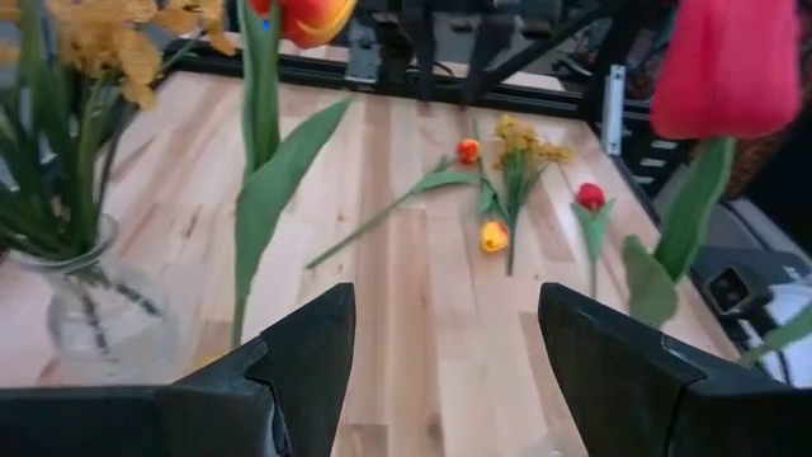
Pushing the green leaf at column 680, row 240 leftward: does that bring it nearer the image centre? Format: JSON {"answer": "yes"}
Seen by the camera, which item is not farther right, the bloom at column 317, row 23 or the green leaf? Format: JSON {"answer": "the bloom"}
